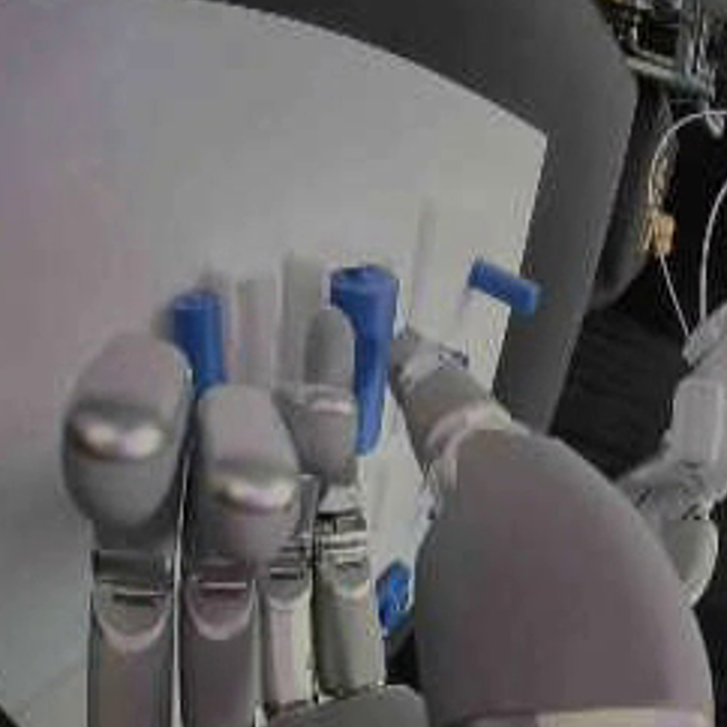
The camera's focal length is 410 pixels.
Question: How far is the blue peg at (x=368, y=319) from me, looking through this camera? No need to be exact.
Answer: About 6 in.

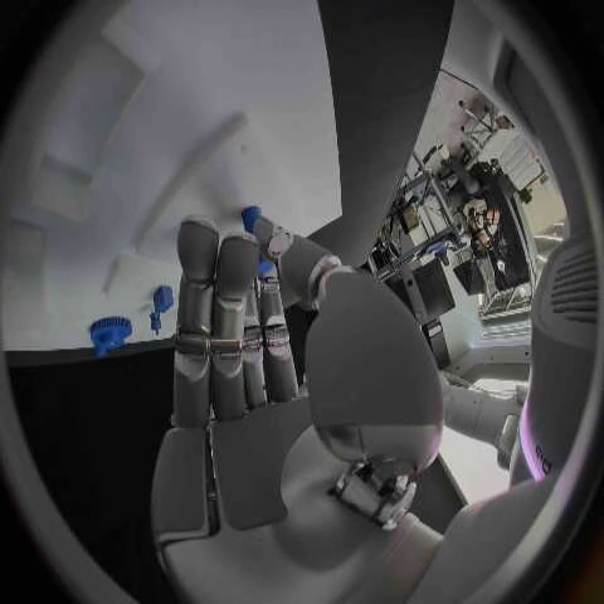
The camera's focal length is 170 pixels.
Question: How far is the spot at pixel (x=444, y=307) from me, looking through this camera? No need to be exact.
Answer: About 34 in.

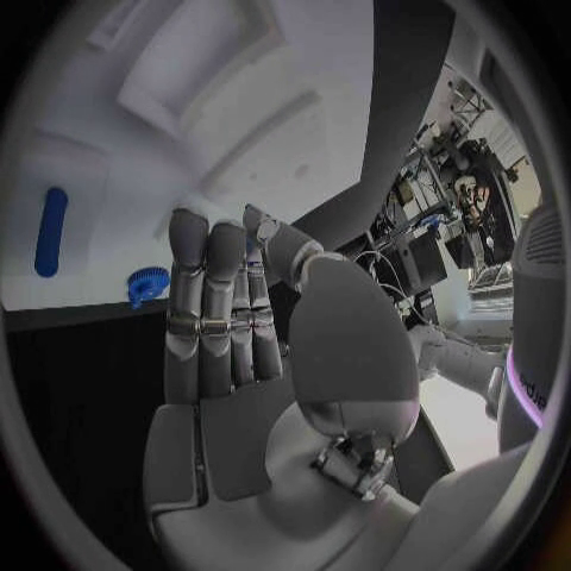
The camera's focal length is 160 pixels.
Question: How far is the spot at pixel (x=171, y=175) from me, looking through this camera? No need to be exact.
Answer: About 4 in.

